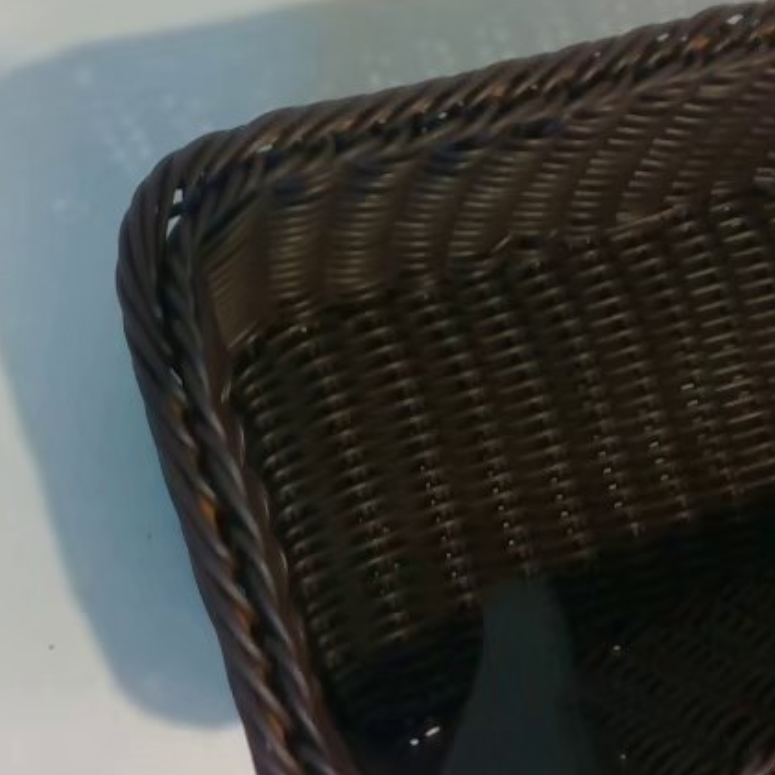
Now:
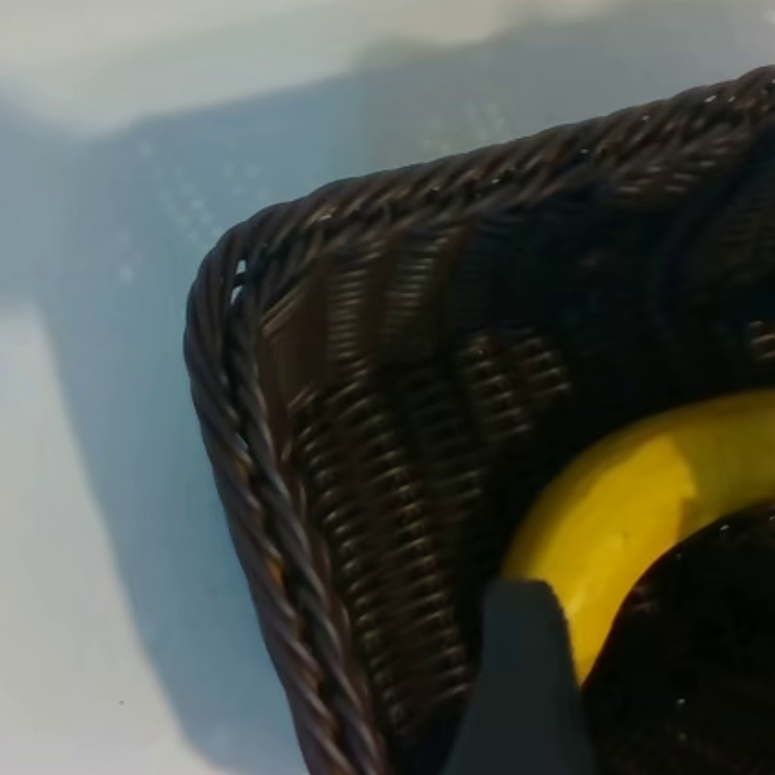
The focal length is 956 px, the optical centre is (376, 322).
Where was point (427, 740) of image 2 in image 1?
[365, 685]
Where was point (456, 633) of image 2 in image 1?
[395, 580]
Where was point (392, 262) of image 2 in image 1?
[335, 198]
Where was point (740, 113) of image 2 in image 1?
[693, 53]
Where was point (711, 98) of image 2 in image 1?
[663, 36]
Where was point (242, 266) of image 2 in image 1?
[179, 195]
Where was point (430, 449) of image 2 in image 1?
[374, 393]
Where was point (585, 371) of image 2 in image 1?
[532, 317]
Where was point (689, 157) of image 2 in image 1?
[641, 97]
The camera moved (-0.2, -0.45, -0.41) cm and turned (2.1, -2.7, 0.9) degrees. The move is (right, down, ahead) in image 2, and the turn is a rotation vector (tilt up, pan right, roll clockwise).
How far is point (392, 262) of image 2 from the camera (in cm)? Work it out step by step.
In image 1: (335, 198)
Lens distortion: small
Corrected for the turn = (335, 198) rotated by (-2.1, 2.7, -0.9) degrees = (378, 234)
Disparity in y = 234 − 262 = -28 px
Pixels from centre = 234 − 322 = -88 px
Depth = (focal length × move down − pixels from centre × move ahead) ÷ disparity = (956 × (-0.45) − (-88) × (-0.41)) ÷ (-28) = (-430.2 − 36.08) ÷ (-28) = -466.28 ÷ (-28) = 16.7 cm
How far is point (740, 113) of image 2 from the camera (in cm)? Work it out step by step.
In image 1: (693, 53)
Lens distortion: small
Corrected for the turn = (693, 53) rotated by (-2.1, 2.7, -0.9) degrees = (736, 81)
Disparity in y = 81 − 113 = -32 px
Pixels from centre = 81 − 322 = -241 px
Depth = (focal length × move down − pixels from centre × move ahead) ÷ disparity = (956 × (-0.45) − (-241) × (-0.41)) ÷ (-32) = (-430.2 − 98.81) ÷ (-32) = -529.01 ÷ (-32) = 16.5 cm
